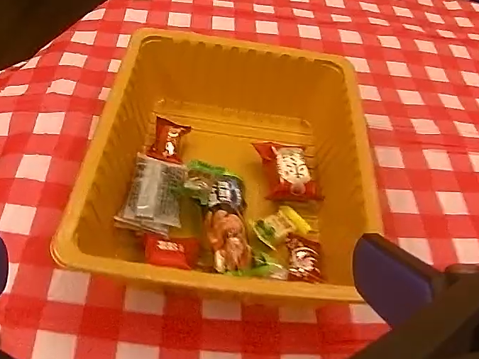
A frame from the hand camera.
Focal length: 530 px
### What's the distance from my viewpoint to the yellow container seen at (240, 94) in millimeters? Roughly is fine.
526 mm.

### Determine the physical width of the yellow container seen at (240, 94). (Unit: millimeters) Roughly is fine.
218 mm.

